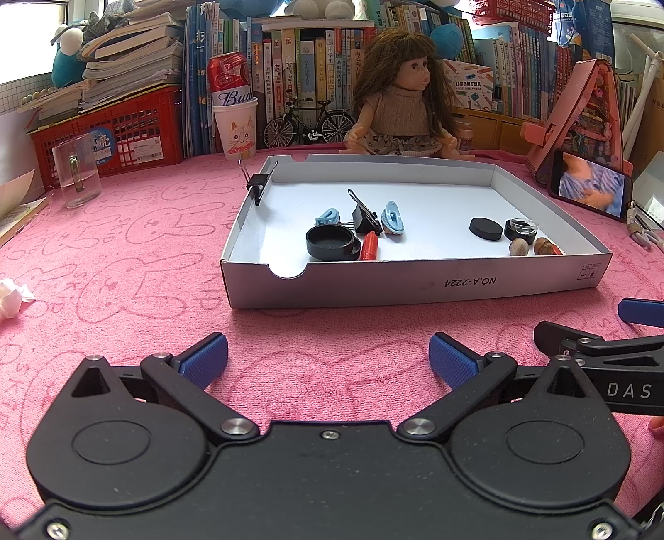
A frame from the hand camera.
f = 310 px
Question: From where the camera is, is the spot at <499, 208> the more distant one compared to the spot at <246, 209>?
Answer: Yes.

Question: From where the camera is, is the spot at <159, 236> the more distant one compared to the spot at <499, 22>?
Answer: No.

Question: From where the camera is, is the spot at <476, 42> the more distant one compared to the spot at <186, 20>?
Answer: Yes.

